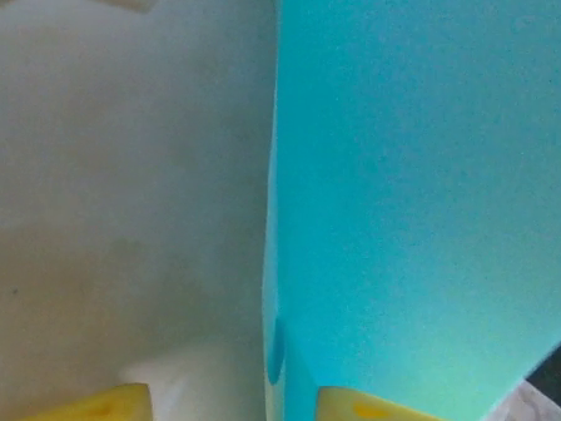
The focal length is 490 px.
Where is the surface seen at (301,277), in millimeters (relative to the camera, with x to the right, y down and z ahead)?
(5, 16, 115)

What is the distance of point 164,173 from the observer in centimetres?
8.8

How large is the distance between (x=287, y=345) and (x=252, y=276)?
23mm

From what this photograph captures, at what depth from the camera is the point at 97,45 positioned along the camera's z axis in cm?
7.4

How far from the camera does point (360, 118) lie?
0.10m

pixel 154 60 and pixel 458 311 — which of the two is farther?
pixel 458 311

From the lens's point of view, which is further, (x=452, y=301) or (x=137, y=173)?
(x=452, y=301)

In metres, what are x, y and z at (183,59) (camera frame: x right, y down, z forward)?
(-0.017, -0.026, 0.086)

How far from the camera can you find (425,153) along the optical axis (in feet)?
0.35

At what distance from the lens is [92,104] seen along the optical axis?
0.08 metres

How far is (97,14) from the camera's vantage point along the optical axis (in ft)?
0.24

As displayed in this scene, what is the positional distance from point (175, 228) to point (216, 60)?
0.03 m

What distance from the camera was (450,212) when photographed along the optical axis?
0.365 feet

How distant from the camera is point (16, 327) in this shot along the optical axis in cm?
7.5

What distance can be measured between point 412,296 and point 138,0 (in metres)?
0.08

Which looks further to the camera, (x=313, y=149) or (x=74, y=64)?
(x=313, y=149)

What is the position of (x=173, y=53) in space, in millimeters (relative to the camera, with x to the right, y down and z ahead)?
(-18, -27, 84)

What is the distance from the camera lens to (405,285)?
114 millimetres

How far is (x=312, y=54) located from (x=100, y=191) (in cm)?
5.0

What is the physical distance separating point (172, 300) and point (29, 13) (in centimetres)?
5.6

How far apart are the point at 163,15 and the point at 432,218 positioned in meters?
0.07
